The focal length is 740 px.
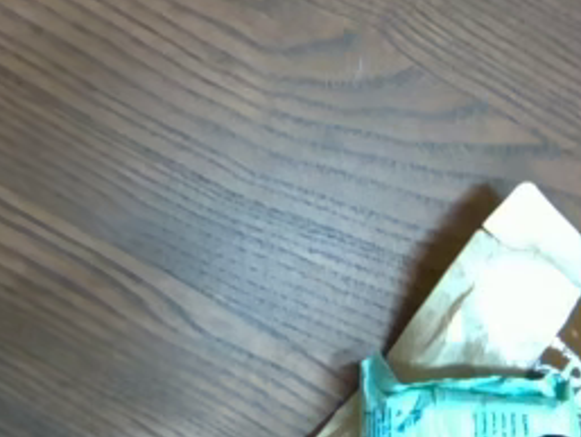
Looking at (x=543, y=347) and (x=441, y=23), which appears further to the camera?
(x=441, y=23)

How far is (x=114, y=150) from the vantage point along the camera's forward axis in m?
0.278

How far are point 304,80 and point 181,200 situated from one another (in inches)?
2.70

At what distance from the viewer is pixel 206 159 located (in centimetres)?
28.8

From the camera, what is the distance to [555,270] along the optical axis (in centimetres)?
29.4

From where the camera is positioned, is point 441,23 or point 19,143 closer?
point 19,143

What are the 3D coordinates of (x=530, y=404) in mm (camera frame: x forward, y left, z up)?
(267, -79, -63)

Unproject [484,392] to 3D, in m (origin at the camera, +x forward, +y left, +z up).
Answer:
(0.269, -0.065, -0.060)

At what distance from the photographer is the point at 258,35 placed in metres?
0.293

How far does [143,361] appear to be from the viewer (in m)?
0.281

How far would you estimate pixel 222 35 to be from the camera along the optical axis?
0.950 feet

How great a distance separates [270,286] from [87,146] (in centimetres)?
9.0

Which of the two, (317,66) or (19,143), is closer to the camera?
(19,143)

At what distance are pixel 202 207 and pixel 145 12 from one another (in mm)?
79

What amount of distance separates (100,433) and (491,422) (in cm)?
14.1

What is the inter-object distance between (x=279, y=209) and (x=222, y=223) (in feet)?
0.076

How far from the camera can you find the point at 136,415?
28.0 centimetres

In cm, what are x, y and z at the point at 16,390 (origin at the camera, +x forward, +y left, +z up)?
(26.8, 10.5, -6.6)

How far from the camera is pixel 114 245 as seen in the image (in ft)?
0.912

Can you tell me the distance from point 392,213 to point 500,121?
60 millimetres

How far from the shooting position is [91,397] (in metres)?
0.275
